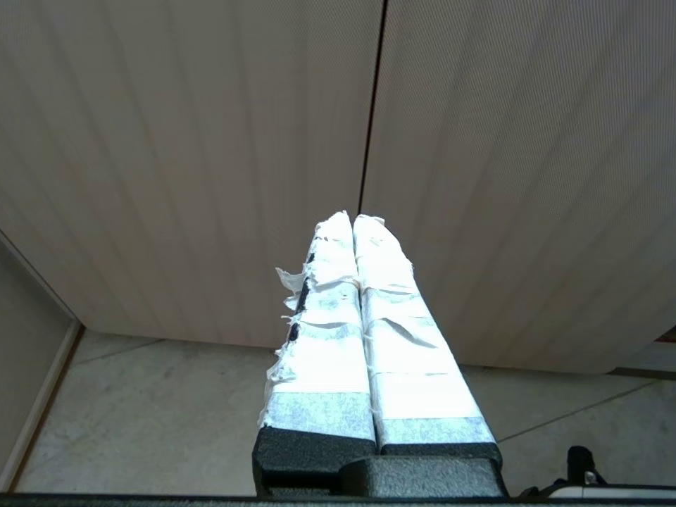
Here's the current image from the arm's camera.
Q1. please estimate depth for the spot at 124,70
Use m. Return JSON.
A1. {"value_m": 0.35}

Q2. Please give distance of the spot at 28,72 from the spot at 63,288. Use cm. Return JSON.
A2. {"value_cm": 37}

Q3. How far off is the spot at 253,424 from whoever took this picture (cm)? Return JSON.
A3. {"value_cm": 73}

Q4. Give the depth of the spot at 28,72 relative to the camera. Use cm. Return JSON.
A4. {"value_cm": 35}

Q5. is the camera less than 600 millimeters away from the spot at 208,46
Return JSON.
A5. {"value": true}

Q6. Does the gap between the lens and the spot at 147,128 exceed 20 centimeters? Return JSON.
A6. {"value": true}

